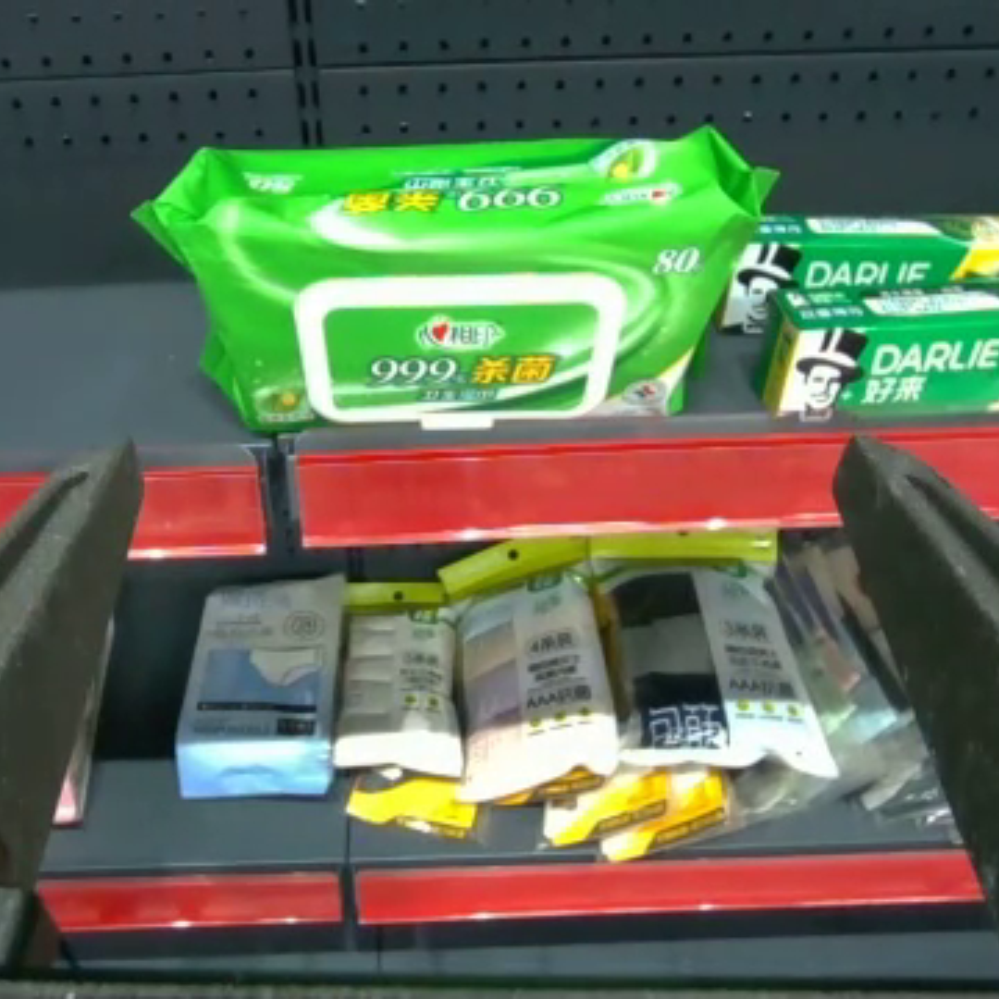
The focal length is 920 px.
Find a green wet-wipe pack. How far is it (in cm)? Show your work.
Pixel: (456, 287)
Edges: (204, 294), (731, 271)
Size in pixels = √((731 - 204)² + (294 - 271)²) = 528 px
Real size ≈ 18.3 cm
Depth = focal length · real size / size in pixels = 920 · 18.3 / 528 = 31.9 cm
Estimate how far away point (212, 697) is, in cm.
72.3
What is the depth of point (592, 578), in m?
0.767
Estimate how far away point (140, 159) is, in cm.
57.8
